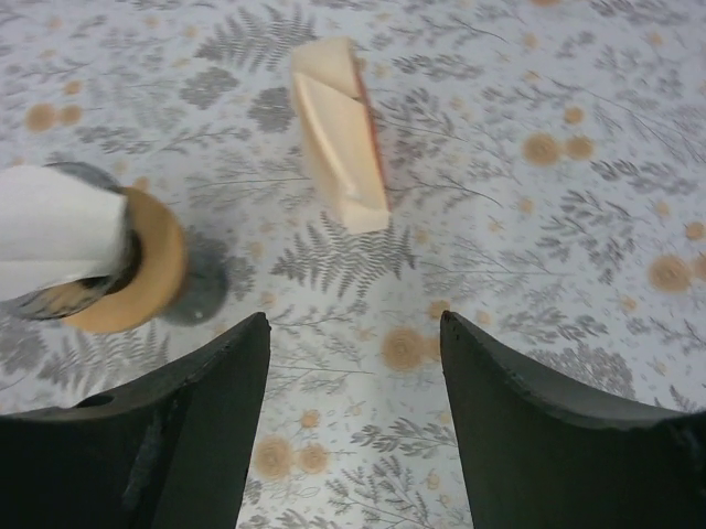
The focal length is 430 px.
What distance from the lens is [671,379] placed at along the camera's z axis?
41.6 centimetres

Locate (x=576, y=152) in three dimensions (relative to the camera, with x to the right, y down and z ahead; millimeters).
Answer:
(239, -128, 469)

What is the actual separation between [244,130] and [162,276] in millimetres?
246

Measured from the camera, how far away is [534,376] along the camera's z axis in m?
0.090

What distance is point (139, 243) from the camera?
1.120 ft

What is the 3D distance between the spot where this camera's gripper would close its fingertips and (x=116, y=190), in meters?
0.220

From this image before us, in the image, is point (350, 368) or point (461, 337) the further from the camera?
point (350, 368)

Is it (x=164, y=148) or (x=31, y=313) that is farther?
(x=164, y=148)

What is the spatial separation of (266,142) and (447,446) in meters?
0.387

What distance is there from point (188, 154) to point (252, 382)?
454 millimetres

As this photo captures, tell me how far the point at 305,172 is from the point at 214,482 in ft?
1.411

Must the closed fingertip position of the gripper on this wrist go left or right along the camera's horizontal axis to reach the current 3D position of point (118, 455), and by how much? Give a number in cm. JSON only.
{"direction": "left", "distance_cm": 3.0}

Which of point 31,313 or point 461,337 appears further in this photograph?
point 31,313

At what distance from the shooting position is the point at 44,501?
0.162ft

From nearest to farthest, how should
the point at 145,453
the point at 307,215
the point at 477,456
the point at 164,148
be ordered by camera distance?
1. the point at 145,453
2. the point at 477,456
3. the point at 307,215
4. the point at 164,148

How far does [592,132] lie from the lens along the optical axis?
471 mm

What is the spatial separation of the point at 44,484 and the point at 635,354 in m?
0.491

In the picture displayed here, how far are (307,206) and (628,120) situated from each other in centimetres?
36.7

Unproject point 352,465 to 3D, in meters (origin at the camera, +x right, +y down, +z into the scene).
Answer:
(-0.005, 0.196, 0.428)

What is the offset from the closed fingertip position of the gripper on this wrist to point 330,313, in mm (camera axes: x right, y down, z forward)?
(-27, 28, 311)

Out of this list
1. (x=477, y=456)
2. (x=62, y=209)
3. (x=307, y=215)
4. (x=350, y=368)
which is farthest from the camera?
(x=307, y=215)

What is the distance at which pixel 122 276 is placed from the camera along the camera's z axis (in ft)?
1.099

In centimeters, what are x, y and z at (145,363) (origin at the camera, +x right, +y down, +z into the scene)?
(-23.2, 10.3, 46.8)

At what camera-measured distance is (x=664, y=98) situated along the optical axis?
1.546 ft

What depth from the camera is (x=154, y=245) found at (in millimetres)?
340

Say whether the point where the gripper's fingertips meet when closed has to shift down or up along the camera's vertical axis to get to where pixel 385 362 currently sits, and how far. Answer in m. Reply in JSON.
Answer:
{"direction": "down", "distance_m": 0.076}

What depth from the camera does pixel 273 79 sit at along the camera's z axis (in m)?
0.522
